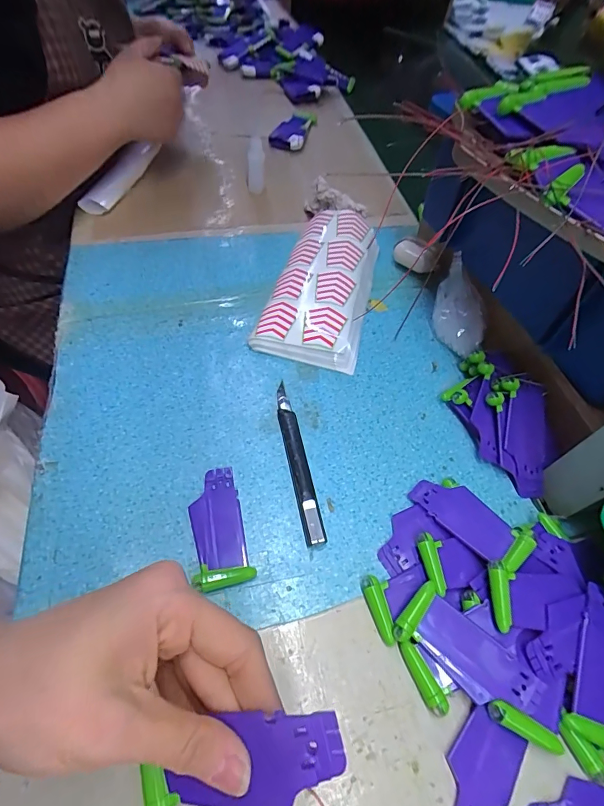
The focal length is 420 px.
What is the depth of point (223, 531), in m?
0.31
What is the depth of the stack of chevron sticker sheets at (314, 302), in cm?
46.2
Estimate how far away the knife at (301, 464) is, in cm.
35.2
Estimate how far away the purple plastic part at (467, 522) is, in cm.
32.5
